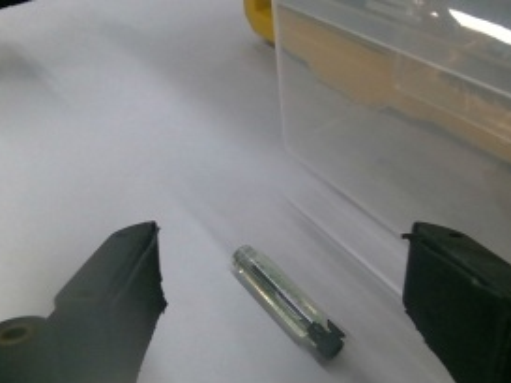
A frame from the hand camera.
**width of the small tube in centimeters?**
1.4 cm.

